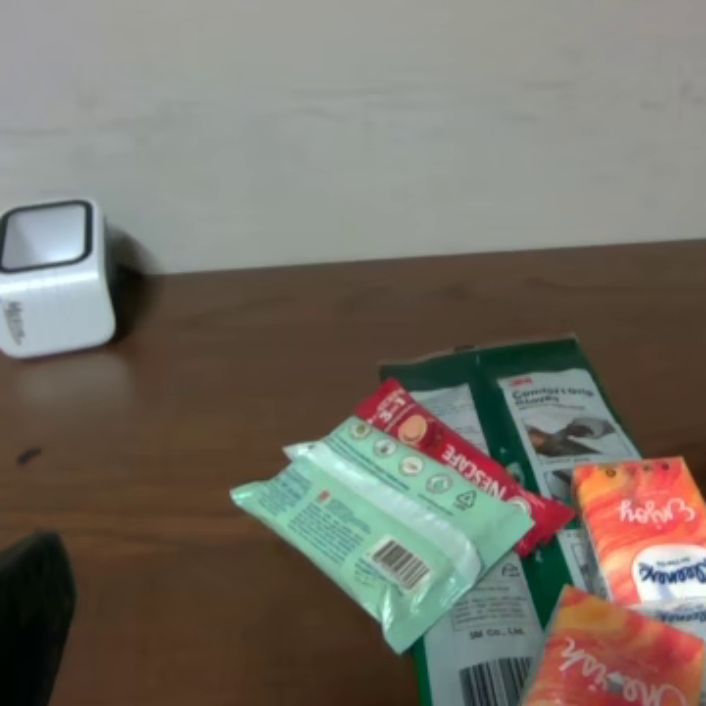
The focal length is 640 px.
- the pale green packet measured width: 0.077 m.
